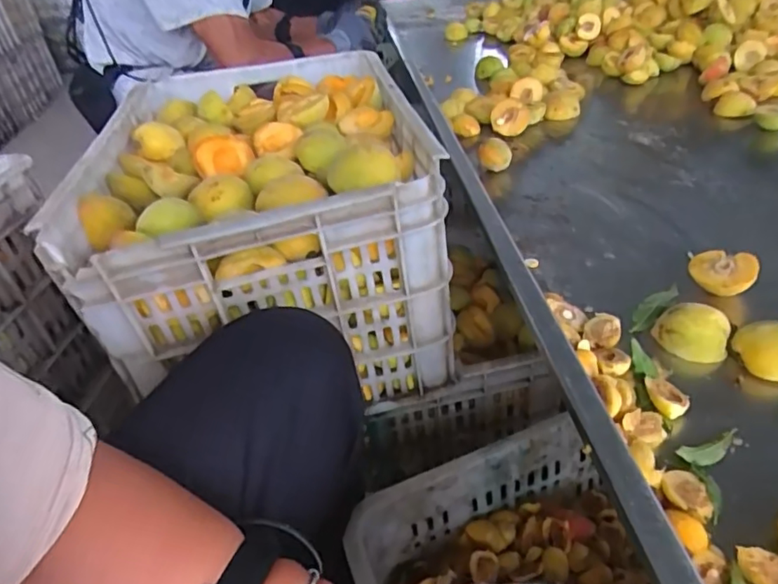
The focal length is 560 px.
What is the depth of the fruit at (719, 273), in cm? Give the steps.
Opposite edges: (687, 270), (758, 276)
True size ≈ 7.3 cm
Size in pixels = √((758 - 687)² + (276 - 270)²) = 71 px
Depth = focal length · true size / size in pixels = 560 · 7.3 / 71 = 57.6 cm
